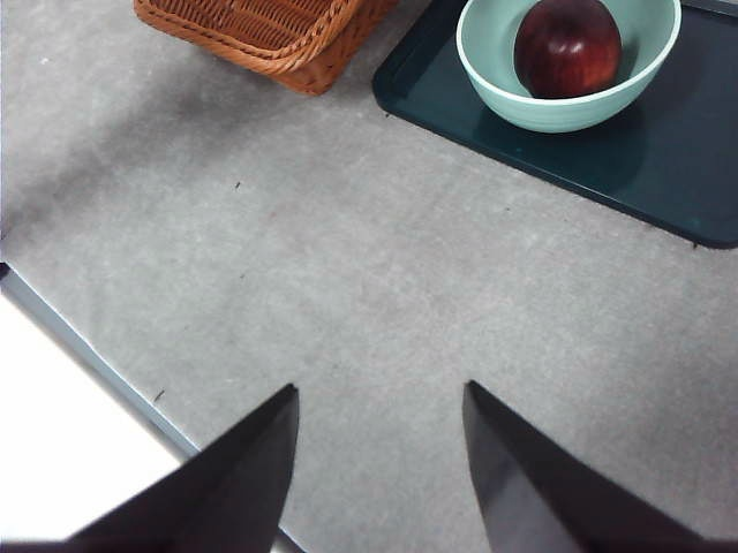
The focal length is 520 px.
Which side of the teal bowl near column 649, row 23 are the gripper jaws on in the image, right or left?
left
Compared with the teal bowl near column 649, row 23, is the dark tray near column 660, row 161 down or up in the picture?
down
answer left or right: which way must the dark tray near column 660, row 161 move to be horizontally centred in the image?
left
